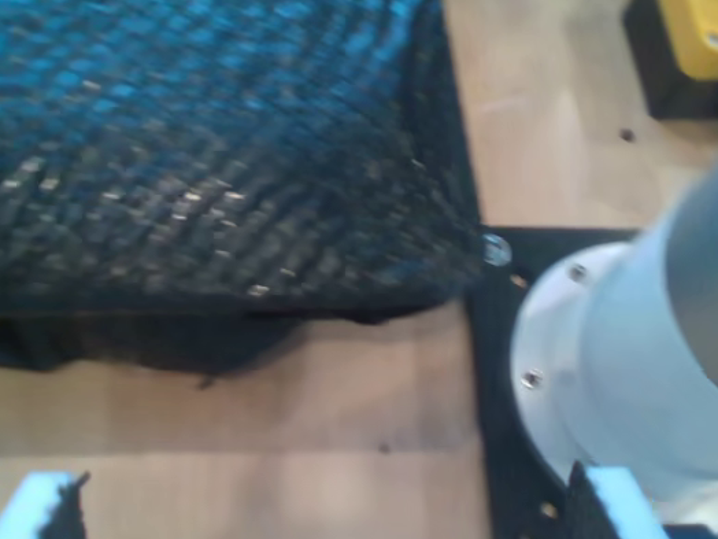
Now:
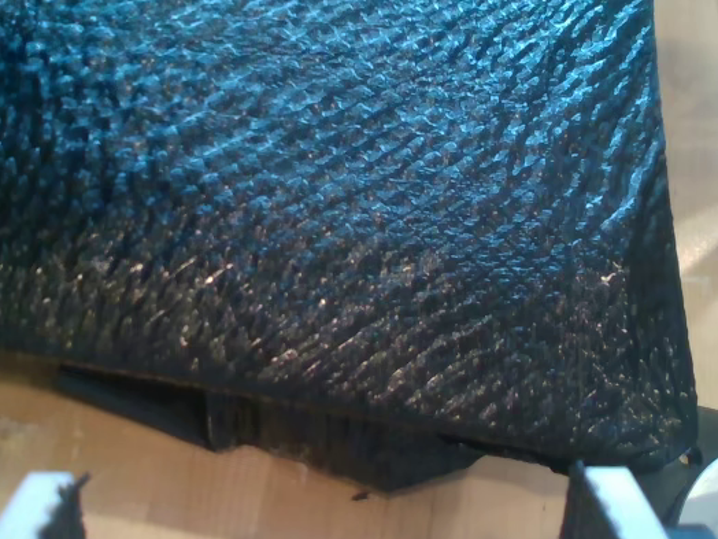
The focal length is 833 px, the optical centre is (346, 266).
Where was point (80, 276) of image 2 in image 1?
out of view
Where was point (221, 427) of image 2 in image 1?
[41, 347]
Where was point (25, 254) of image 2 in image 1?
out of view
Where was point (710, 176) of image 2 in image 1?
out of view
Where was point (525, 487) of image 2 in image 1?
[367, 339]
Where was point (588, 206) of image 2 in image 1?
[353, 47]
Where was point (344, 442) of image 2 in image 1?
[159, 337]
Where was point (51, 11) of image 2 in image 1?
out of view
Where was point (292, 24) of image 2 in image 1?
out of view
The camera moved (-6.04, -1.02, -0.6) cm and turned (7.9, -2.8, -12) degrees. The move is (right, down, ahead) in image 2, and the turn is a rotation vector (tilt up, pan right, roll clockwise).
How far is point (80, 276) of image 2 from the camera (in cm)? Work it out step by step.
In image 1: out of view, so can't triangulate
Depth ≈ 26.8 cm
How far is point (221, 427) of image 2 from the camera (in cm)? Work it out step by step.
In image 1: (41, 347)
Lens distortion: small
Corrected for the turn = (41, 347) rotated by (-7.9, 2.8, 12) degrees = (59, 400)
Parallax in x = 59 − 221 = -162 px
Pixels from centre = 59 − 346 = -287 px
Depth = (focal length × move right − pixels from centre × move ahead) ÷ parallax = (833 × (-6.04) − (-287) × (-0.6)) ÷ (-162) = (-5031.32 − 172.2) ÷ (-162) = -5203.52 ÷ (-162) = 32.1 cm
